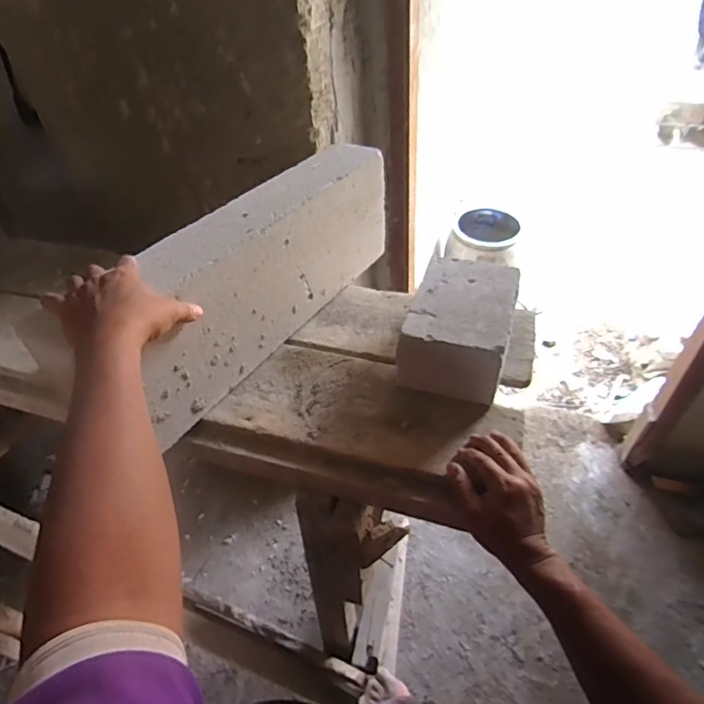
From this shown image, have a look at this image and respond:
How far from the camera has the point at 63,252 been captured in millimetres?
970

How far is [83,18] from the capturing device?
0.881m

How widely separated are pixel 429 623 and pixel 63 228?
1.667m

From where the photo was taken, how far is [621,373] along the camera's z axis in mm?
1886

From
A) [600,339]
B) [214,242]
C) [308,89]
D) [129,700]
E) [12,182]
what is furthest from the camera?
[600,339]

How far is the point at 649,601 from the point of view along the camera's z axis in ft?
4.146

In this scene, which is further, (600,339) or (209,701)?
(600,339)

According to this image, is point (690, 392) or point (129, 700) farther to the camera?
point (690, 392)

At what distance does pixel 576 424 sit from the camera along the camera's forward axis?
173.6 cm

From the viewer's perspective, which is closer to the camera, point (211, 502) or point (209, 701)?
point (209, 701)

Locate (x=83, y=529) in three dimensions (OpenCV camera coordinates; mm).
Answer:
(-169, 112, 305)

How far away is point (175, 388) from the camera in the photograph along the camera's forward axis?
59.0 cm

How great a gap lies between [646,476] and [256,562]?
1.247 m

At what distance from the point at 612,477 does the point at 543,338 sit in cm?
77.9

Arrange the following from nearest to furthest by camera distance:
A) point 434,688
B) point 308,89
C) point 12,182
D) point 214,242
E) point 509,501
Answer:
point 509,501
point 214,242
point 308,89
point 434,688
point 12,182

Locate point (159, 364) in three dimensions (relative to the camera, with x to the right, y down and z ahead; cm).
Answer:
(-22.3, 1.5, 56.0)

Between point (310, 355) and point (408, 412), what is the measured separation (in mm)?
184

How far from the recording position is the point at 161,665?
256 mm

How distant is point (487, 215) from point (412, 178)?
103.4 centimetres

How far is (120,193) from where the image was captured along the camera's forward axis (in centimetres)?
118.2

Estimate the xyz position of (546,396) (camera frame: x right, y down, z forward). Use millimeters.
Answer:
(778, 178, 1908)

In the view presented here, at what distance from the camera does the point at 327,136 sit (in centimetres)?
97.2

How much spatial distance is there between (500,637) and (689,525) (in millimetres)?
637
